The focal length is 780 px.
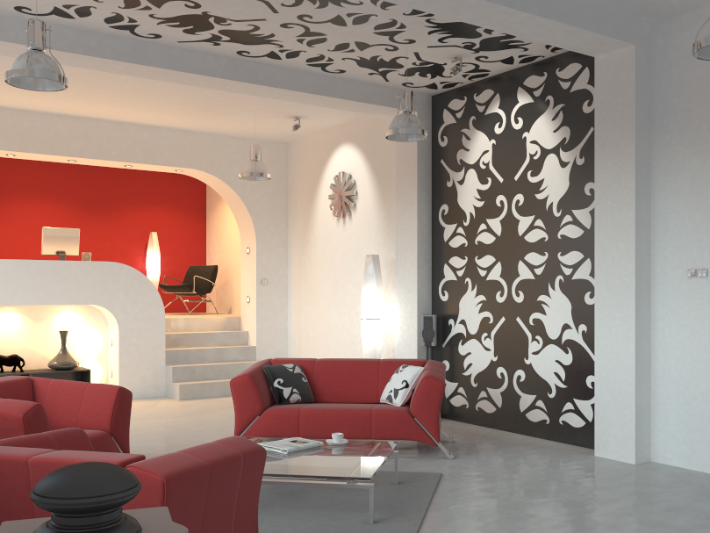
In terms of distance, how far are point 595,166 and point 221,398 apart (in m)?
5.73

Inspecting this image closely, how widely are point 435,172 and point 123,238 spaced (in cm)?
654

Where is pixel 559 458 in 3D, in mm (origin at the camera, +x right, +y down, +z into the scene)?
(1663, 1563, 6220)

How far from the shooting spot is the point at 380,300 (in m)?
8.71

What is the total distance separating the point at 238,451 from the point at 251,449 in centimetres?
12

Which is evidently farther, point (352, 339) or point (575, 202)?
point (352, 339)

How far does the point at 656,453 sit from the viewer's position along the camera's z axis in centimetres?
606

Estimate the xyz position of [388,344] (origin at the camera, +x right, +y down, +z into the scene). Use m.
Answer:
(0.39, 0.92, 9.15)

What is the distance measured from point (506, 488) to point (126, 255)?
30.4 feet

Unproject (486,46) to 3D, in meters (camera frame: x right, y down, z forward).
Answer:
(1.15, -1.92, 6.84)

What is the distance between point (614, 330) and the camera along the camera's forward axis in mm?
6185

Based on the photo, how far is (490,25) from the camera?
5.72 m

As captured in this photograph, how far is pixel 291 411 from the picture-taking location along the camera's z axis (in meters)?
6.39

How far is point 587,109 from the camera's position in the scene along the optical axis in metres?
6.73

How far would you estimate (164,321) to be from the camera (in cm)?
1024

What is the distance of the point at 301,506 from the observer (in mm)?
4859

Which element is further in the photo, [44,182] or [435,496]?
[44,182]

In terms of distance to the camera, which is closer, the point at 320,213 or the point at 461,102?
the point at 461,102

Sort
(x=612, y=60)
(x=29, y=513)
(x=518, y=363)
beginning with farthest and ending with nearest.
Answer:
(x=518, y=363)
(x=612, y=60)
(x=29, y=513)

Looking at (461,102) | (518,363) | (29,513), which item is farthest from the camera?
(461,102)

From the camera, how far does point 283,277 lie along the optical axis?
11219mm

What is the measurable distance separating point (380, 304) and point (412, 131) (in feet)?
8.46

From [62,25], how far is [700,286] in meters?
5.42
